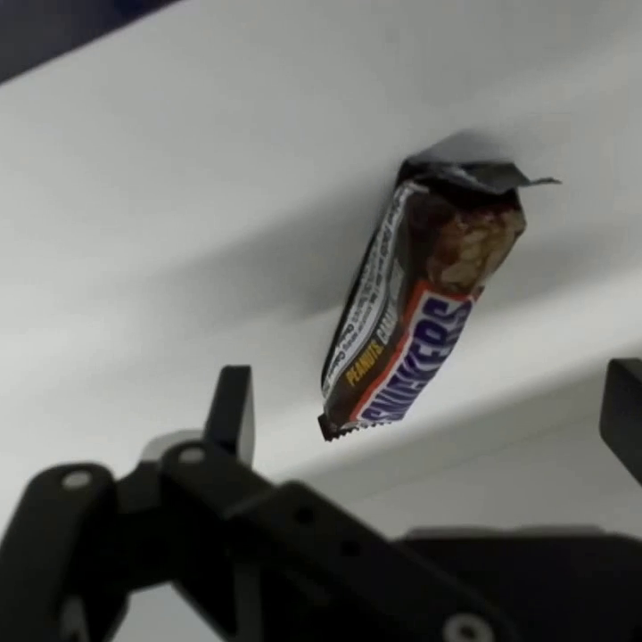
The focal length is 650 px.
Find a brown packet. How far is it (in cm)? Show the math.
Position in the image: (420, 304)
Edge pixels: (359, 267), (465, 325)
Apparent span = √((465 − 359)² + (325 − 267)²) = 121 px
Physical span ≈ 3.6 cm
Depth = focal length × physical span ÷ apparent span = 650 × 3.6 ÷ 121 = 19.3 cm
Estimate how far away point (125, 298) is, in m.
0.18
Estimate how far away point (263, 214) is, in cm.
16.4
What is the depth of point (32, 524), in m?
0.10
